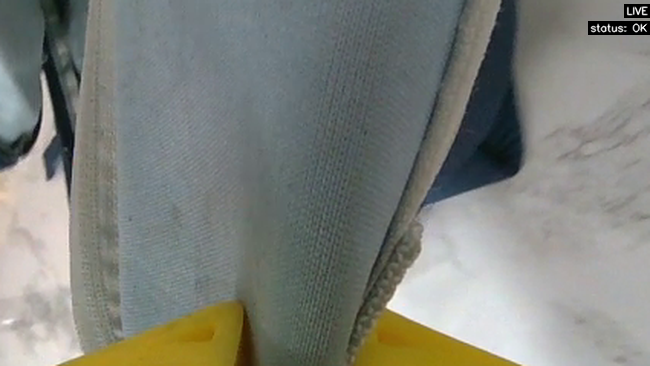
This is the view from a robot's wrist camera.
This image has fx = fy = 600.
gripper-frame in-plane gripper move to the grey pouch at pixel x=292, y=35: left: 1 millimeter; up: 46 millimeters
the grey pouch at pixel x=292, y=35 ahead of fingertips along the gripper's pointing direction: 8 millimeters
